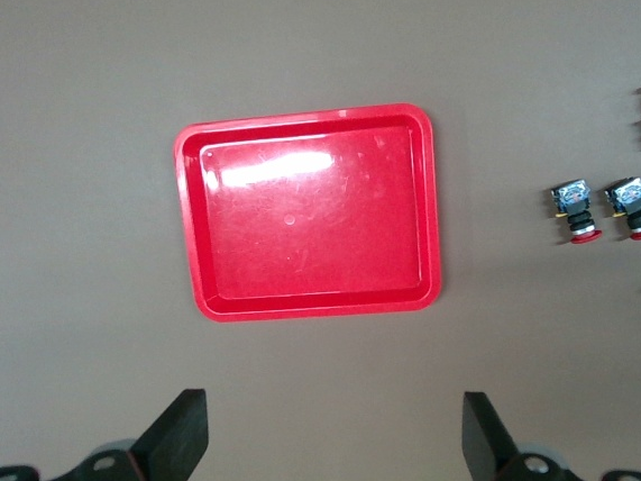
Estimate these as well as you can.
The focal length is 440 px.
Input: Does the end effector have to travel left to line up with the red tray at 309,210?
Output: Yes
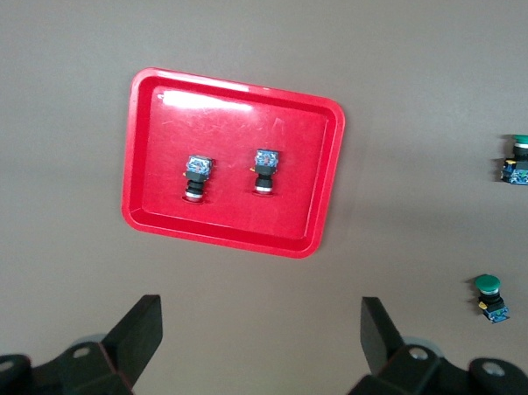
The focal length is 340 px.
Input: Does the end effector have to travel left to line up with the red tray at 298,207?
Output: No
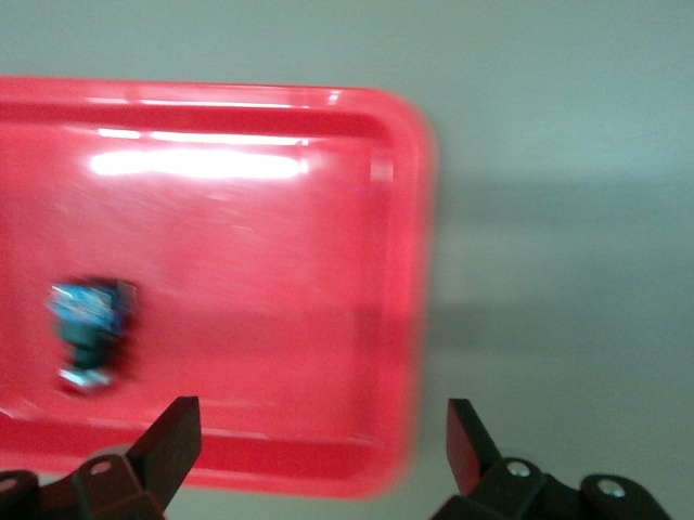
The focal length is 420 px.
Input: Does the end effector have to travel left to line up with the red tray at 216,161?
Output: Yes
